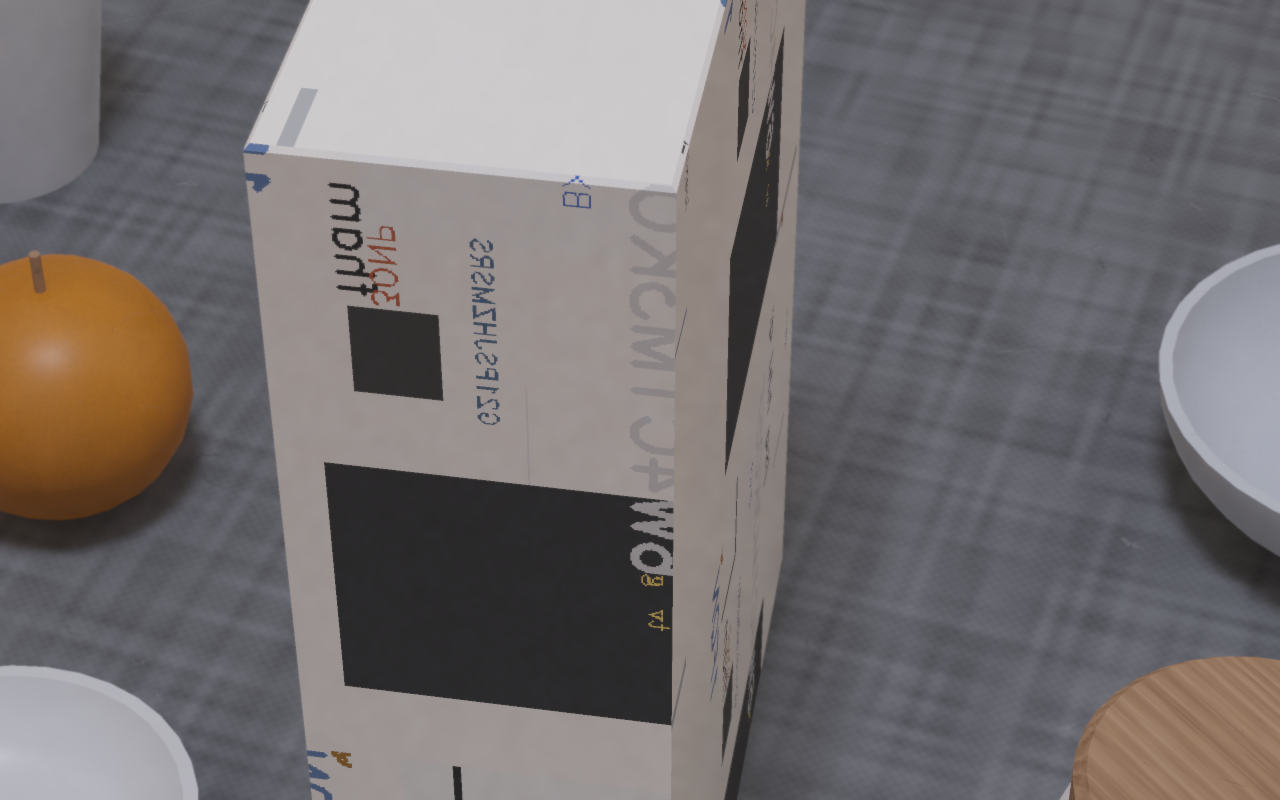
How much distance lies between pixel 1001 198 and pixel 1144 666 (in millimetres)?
171

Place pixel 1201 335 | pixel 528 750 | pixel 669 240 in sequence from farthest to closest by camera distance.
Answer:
pixel 1201 335 → pixel 528 750 → pixel 669 240

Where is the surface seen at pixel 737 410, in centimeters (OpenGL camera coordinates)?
(1.7, -0.2, -54.2)

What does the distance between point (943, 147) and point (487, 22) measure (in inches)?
14.85

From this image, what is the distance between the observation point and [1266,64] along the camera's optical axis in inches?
33.05

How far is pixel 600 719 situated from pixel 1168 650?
0.217 meters

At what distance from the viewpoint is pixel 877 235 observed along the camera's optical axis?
0.781 m

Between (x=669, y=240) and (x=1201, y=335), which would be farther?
(x=1201, y=335)

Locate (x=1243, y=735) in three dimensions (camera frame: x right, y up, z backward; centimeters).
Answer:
(9.4, -5.2, -47.4)

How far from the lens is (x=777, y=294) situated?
1.967ft

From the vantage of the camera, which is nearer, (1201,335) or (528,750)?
(528,750)

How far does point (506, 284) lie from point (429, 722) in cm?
9.5

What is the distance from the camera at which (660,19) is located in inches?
17.65

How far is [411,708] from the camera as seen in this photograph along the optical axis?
0.495m

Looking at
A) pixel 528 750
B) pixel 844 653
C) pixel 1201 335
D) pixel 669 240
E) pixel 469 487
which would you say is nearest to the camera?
pixel 669 240

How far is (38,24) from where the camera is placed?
0.754 metres

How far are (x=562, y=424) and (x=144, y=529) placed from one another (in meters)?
0.271

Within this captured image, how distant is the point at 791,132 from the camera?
59.2cm

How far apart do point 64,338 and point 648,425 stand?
0.834 ft

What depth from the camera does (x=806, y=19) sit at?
857 millimetres

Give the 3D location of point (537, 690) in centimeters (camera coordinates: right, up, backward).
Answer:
(-1.6, -4.7, -48.7)

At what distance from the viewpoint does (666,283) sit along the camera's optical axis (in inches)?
16.85
